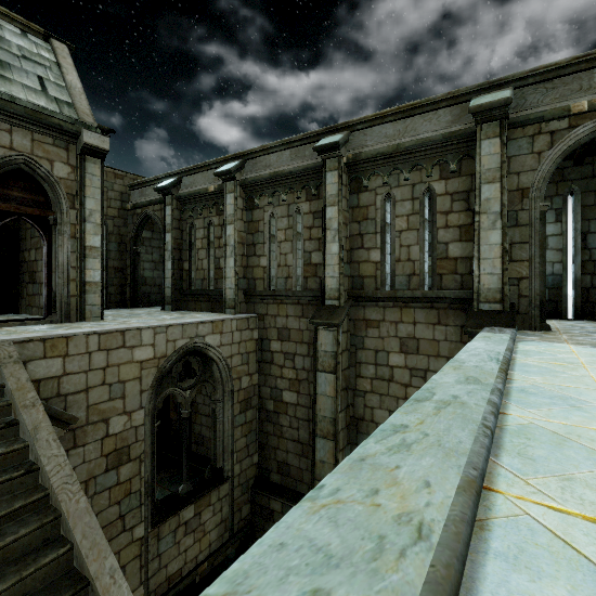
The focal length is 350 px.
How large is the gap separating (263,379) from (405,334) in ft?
15.7

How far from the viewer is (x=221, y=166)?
11690mm

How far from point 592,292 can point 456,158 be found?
5131 millimetres

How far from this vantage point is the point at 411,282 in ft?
27.6

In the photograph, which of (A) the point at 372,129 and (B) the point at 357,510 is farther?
(A) the point at 372,129

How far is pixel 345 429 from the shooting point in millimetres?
9146

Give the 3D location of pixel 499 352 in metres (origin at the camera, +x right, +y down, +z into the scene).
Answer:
(2.39, 0.64, 4.10)

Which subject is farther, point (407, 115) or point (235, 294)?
point (235, 294)

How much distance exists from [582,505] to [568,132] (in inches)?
300

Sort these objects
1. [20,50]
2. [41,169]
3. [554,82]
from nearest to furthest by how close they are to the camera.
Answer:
1. [554,82]
2. [41,169]
3. [20,50]

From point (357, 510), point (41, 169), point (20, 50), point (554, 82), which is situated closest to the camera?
point (357, 510)

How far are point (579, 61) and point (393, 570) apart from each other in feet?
29.6

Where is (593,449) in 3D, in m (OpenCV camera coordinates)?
(1.57, 0.80, 1.84)

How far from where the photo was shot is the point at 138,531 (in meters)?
7.86

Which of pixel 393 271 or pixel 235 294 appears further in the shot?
pixel 235 294

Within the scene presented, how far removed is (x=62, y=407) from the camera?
6.54 metres

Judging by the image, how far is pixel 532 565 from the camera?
3.55 ft

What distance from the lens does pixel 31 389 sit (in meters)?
5.36

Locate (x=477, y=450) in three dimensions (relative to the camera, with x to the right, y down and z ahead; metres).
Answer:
(0.85, 0.72, 1.65)

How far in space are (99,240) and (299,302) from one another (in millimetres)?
5569

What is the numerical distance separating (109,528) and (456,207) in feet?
33.1

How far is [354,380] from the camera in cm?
924

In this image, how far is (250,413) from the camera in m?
10.9
